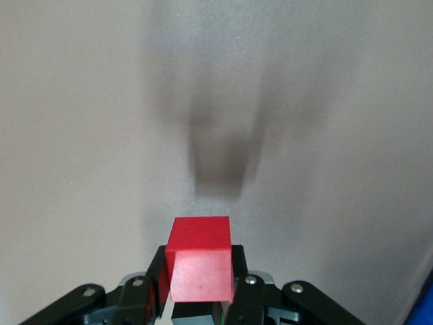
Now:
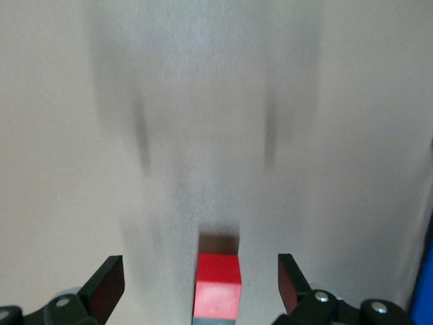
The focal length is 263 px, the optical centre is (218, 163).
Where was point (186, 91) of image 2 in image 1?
[213, 104]
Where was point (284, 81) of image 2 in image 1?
[314, 112]
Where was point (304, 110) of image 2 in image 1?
[328, 144]
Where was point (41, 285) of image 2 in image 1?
[42, 261]
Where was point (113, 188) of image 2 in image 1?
[125, 185]
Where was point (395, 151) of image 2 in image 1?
[412, 199]
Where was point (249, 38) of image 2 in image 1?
[288, 63]
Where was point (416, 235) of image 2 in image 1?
[414, 281]
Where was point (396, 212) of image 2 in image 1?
[399, 256]
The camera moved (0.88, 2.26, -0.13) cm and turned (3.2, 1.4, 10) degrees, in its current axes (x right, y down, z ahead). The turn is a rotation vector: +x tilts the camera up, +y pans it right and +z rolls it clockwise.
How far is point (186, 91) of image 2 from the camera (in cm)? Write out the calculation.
In image 1: (213, 104)
Lens distortion: small
With the camera's turn undone = (213, 104) rotated by (-3.2, -1.4, -10) degrees = (198, 121)
Parallax in y = 121 - 91 = 30 px
Pixels from centre = 121 - 163 = -42 px
Depth = (focal length × move down - pixels from centre × move ahead) / parallax = (263 × 2.26 - (-42) × (-0.13)) / 30 = (594.38 - 5.46) / 30 = 588.92 / 30 = 19.6 cm
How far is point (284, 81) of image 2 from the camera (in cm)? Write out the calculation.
In image 1: (314, 112)
Lens distortion: small
With the camera's turn undone = (314, 112) rotated by (-3.2, -1.4, -10) degrees = (297, 112)
Parallax in y = 112 - 81 = 31 px
Pixels from centre = 112 - 163 = -51 px
Depth = (focal length × move down - pixels from centre × move ahead) / parallax = (263 × 2.26 - (-51) × (-0.13)) / 31 = (594.38 - 6.63) / 31 = 587.75 / 31 = 19.0 cm
